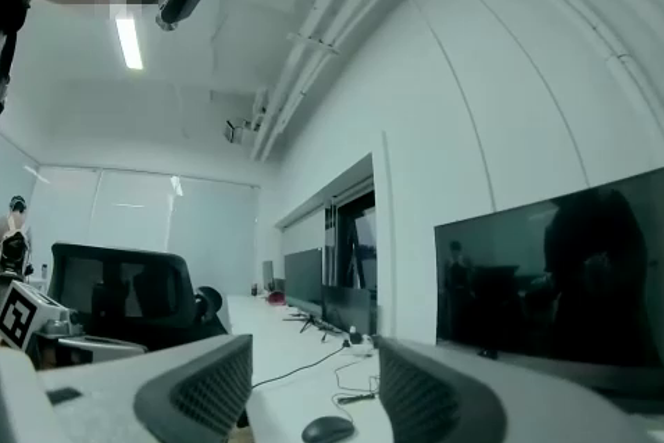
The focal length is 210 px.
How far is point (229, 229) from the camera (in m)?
2.71
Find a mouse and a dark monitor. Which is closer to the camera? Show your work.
Mouse: pixel (327, 429), depth ≈ 32.5 cm
Dark monitor: pixel (304, 264), depth ≈ 123.5 cm
Comparison: 32.5 < 123.5
Answer: mouse
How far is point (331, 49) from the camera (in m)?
1.31
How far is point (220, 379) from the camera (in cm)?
6.8
